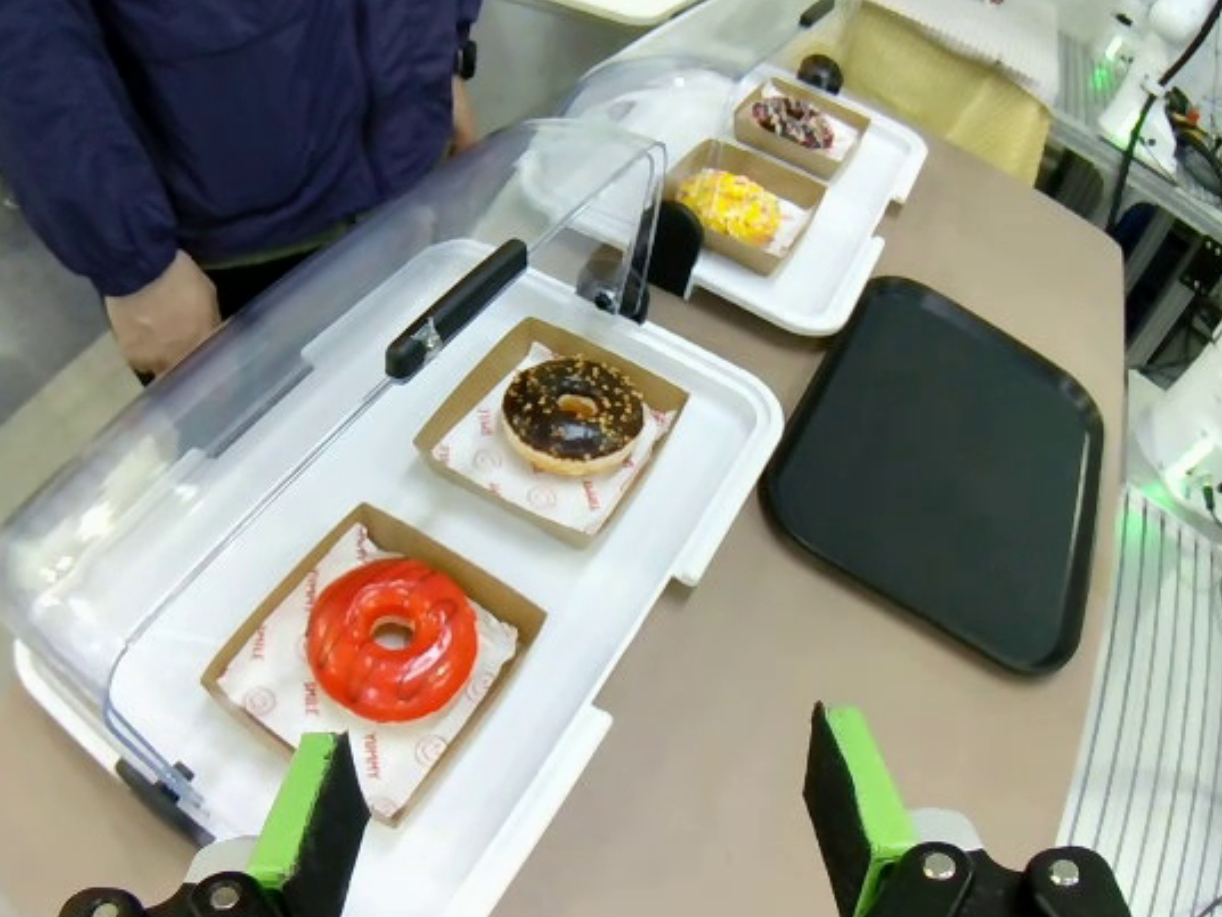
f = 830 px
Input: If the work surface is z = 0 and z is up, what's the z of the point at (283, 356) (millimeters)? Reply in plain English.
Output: It's 181 millimeters up.
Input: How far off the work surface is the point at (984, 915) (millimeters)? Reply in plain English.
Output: It's 339 millimeters up.
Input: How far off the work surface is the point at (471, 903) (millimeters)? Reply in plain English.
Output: Its height is 27 millimeters.
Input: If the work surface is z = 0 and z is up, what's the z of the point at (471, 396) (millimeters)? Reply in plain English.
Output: It's 21 millimeters up.
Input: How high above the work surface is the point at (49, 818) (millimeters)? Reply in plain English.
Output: It's 0 millimeters up.
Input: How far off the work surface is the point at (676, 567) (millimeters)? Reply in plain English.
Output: Its height is 23 millimeters.
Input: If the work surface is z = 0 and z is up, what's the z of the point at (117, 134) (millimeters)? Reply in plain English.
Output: It's 152 millimeters up.
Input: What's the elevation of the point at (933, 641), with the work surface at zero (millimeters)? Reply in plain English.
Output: It's 0 millimeters up.
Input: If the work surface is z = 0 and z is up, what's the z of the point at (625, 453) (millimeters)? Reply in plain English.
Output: Its height is 25 millimeters.
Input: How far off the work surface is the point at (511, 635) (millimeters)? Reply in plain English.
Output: Its height is 18 millimeters.
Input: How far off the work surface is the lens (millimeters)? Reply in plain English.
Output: The camera is at 434 millimeters.
